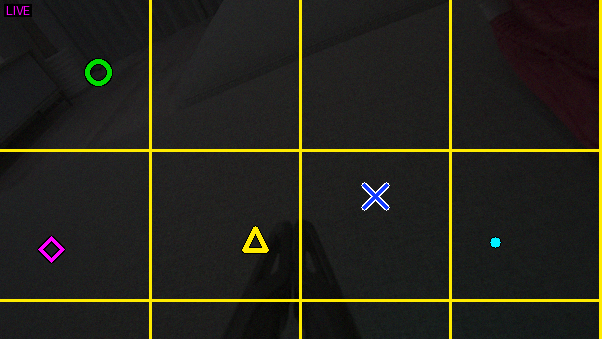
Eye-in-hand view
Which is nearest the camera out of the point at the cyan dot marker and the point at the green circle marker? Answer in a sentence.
In the depth comparison of the point at the cyan dot marker and the point at the green circle marker, the closer one is the point at the cyan dot marker.
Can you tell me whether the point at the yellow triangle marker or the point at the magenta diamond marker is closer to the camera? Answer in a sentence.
Out of the point at the yellow triangle marker and the point at the magenta diamond marker, closest to the camera is the point at the yellow triangle marker.
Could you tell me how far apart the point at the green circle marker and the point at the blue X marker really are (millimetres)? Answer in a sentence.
A straight line from the point at the green circle marker to the point at the blue X marker would be 4093 mm long.
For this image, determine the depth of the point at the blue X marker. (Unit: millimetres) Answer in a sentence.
The image puts the point at the blue X marker at a depth of 170 mm.
